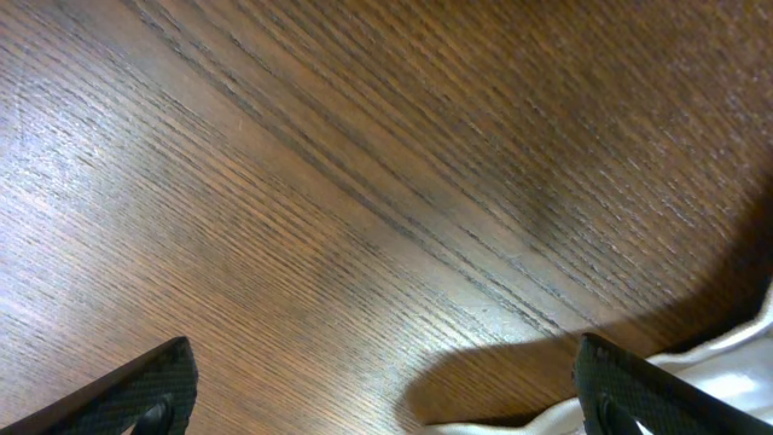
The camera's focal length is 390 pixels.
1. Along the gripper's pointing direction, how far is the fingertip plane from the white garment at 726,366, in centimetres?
Around 1.7 cm.
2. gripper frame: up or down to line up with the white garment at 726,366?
Down.
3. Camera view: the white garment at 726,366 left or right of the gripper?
Right.
